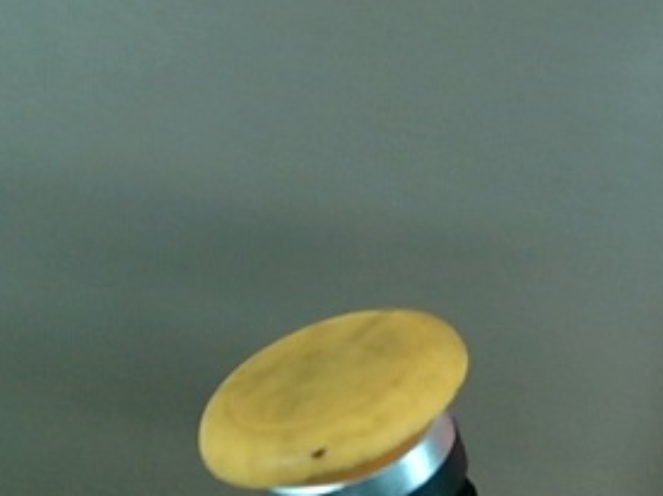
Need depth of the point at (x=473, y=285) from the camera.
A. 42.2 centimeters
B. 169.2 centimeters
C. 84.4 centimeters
A
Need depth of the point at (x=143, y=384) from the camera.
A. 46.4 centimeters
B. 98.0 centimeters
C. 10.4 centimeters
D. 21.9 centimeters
A
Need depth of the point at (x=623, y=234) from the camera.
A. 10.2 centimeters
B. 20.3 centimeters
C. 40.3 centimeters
C
